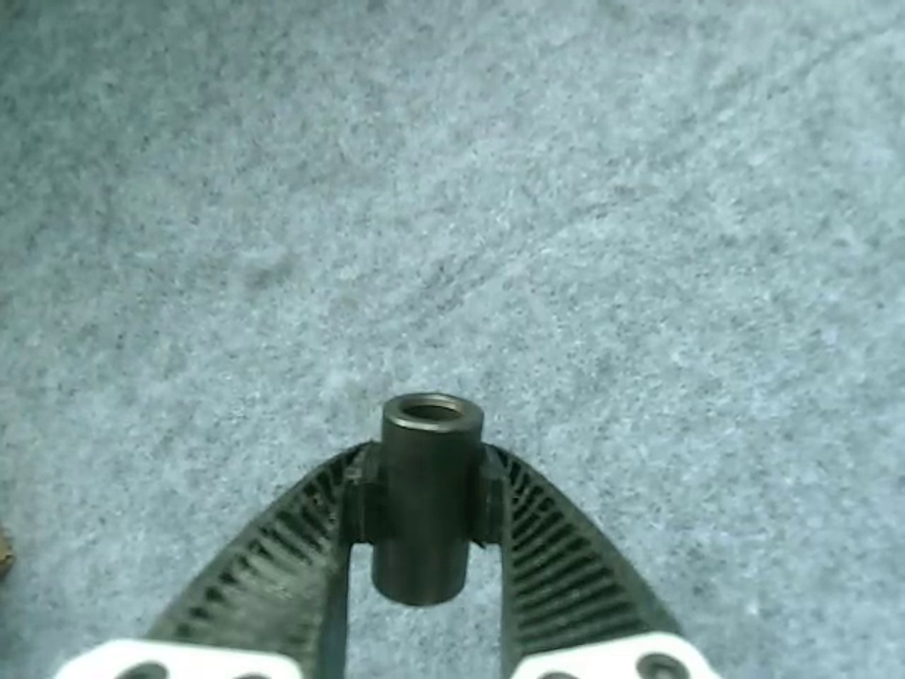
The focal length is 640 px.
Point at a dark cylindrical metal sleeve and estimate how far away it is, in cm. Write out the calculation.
Position in the image: (431, 430)
Opposite edges: (384, 495), (473, 504)
Span in pixels = sqrt((473 - 384)^2 + (504 - 495)^2) = 89 px
Physical span: about 1.6 cm
Distance = focal length * physical span / span in pixels = 640 * 1.6 / 89 = 11.5 cm
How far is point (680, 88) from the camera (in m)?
0.174
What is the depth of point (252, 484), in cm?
17.8
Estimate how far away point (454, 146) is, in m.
0.186
